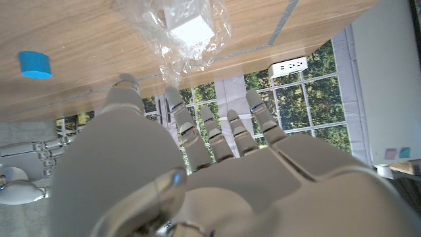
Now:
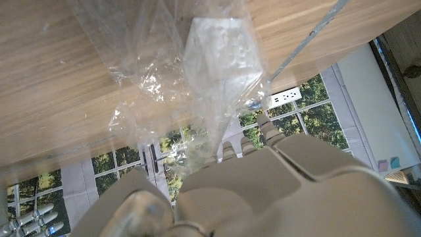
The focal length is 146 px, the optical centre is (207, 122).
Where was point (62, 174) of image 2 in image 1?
[95, 115]
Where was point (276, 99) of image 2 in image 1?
[282, 67]
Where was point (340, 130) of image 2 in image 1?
[340, 104]
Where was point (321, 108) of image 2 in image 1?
[327, 81]
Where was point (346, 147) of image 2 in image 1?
[343, 120]
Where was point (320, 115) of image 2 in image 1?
[324, 88]
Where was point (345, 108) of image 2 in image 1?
[350, 83]
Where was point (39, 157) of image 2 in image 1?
[84, 89]
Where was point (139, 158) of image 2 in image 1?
[155, 109]
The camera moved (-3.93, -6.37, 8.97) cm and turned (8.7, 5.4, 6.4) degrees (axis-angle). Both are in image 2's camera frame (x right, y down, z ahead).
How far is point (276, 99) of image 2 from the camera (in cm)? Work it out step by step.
Same point in image 1: (282, 67)
Lens distortion: small, but non-square pixels can throw off triangulation
Depth ≈ 58.6 cm
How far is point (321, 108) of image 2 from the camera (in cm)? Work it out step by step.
Same point in image 1: (327, 81)
Lens distortion: small
Corrected for the turn = (327, 81) rotated by (-8.7, -5.4, -6.4) degrees = (299, 95)
Disparity in x = 299 − 321 = -22 px
Pixels from centre = 299 − 207 = 92 px
Depth = (focal length × move right − pixels from centre × move ahead) / disparity = (146 × (-3.93) − 92 × 8.97) / (-22) = (-573.78 − 825.24) / (-22) = -1399.02 / (-22) = 63.6 cm
